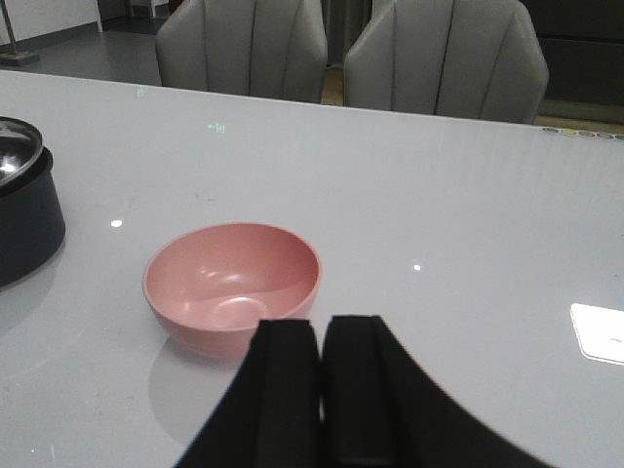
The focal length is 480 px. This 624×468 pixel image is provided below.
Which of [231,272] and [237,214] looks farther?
[237,214]

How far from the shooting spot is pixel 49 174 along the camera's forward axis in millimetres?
437

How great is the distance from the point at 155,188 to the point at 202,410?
337 mm

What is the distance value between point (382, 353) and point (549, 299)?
0.396 meters

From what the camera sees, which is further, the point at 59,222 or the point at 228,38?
the point at 228,38

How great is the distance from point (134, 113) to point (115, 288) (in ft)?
1.540

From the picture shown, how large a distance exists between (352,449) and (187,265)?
334 mm

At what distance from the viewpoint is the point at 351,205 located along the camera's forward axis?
57.4cm

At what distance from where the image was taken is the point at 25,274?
0.437 metres

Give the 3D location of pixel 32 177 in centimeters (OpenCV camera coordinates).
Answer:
(-24.9, -4.0, 43.6)

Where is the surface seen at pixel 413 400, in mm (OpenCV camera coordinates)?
(18, 31, 83)

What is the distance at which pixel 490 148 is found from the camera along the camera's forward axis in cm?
73.2

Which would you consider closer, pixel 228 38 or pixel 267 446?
pixel 267 446

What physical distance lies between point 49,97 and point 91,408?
72.1 cm

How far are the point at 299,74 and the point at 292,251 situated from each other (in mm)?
943

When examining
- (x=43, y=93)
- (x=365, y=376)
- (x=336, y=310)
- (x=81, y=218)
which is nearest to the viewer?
(x=365, y=376)

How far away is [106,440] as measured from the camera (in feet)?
1.012

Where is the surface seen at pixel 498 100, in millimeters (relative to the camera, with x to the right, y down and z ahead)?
(452, -290, 1152)

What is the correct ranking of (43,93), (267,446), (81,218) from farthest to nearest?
1. (43,93)
2. (81,218)
3. (267,446)

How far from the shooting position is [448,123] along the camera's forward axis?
2.695 feet

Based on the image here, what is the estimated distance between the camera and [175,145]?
711 millimetres

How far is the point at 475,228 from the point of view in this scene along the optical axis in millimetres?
537

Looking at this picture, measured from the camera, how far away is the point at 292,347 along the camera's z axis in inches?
4.05
